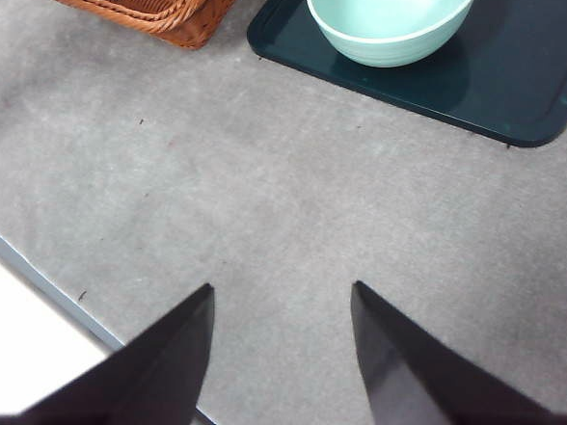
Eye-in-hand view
Prompt: what side of the gripper is the dark tray seen at (502, 82) on, horizontally speaking, in this image?
[A] right [B] left
Response: A

Prompt: Consider the dark tray seen at (502, 82). Is the pale green bowl seen at (385, 14) to its right or its left in the image?
[A] right [B] left
Response: B

Prompt: In terms of the image's left and right, which way does the wicker basket seen at (197, 6) go to reach the dark tray seen at (502, 82)?
[A] right [B] left
Response: A

Prompt: Regarding the picture, is the pale green bowl seen at (385, 14) down or up from the dark tray seen at (502, 82)?
[A] down [B] up
Response: B

Prompt: Which way does the wicker basket seen at (197, 6) have to go in the picture to reach the dark tray seen at (502, 82)? Up or down?
[A] up [B] down
Response: B

